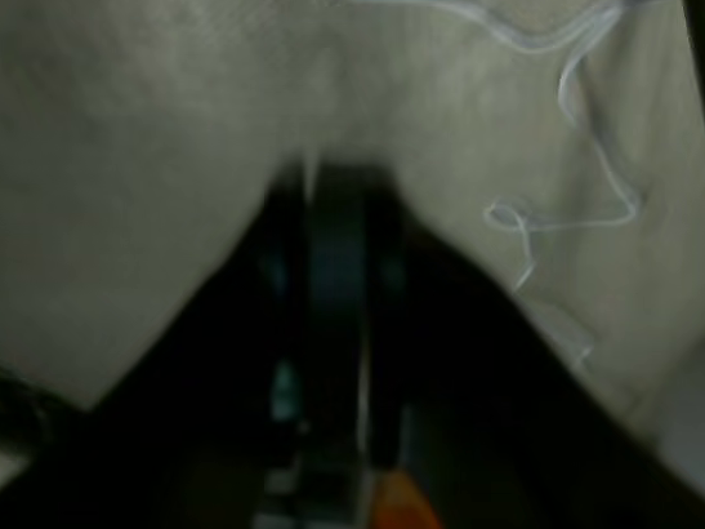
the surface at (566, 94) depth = 86.6 cm
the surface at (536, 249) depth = 109.1 cm
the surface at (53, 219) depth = 128.5 cm
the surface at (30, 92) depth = 104.5 cm
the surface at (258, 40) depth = 89.3 cm
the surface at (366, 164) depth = 102.4 cm
